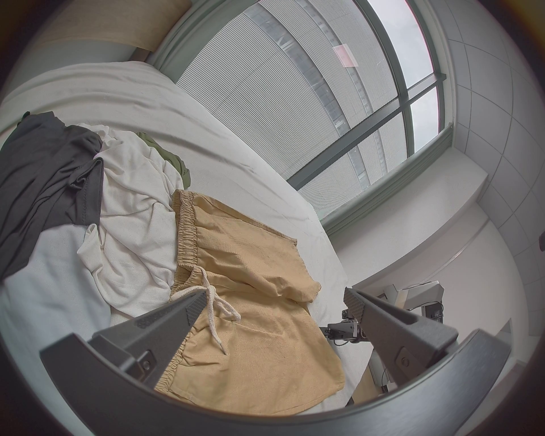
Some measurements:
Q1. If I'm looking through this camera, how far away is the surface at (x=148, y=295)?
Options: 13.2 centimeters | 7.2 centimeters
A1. 13.2 centimeters

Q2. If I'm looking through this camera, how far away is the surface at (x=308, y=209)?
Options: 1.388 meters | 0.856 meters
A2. 1.388 meters

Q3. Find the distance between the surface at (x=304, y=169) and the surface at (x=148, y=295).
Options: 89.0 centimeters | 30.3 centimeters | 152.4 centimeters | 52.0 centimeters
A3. 152.4 centimeters

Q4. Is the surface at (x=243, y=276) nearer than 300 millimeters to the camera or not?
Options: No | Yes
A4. Yes

